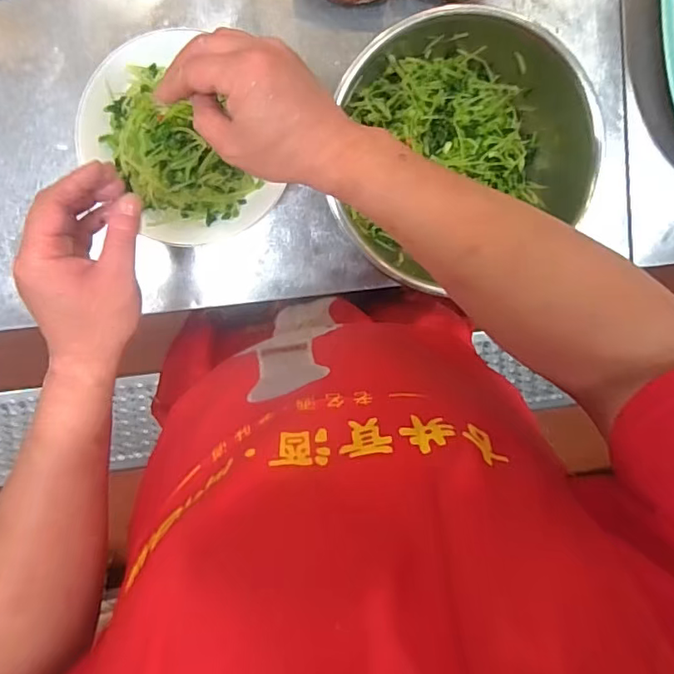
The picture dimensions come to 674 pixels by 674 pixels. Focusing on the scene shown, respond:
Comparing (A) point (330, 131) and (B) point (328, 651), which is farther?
(A) point (330, 131)

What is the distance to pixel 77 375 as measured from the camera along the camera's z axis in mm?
351

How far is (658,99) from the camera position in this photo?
24.87 inches

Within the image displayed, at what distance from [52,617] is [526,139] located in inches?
23.62

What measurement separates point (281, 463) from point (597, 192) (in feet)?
1.886

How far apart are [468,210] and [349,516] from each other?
0.183 metres

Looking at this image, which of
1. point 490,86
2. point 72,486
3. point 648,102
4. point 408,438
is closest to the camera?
point 408,438

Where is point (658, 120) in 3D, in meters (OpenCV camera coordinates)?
(0.400, -0.274, 0.637)

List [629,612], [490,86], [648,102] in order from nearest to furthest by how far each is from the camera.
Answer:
[629,612] → [490,86] → [648,102]

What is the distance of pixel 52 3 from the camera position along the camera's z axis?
0.502 m

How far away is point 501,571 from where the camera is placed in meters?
0.236

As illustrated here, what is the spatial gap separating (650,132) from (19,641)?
77.7 centimetres

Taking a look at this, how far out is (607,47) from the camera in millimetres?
595

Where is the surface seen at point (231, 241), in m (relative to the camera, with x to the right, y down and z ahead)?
(-0.124, -0.116, 0.606)

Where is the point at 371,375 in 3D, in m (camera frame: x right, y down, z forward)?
(0.022, 0.021, 0.367)

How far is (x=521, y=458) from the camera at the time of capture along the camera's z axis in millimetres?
326

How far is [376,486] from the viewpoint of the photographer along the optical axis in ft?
0.931

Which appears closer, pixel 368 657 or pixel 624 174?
pixel 368 657

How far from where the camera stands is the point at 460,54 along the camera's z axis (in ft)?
1.764

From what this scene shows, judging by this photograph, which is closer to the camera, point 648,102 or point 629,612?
point 629,612

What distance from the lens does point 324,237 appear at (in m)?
0.606

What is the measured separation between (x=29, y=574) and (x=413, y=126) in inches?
19.68

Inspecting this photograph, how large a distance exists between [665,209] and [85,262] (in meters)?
0.665
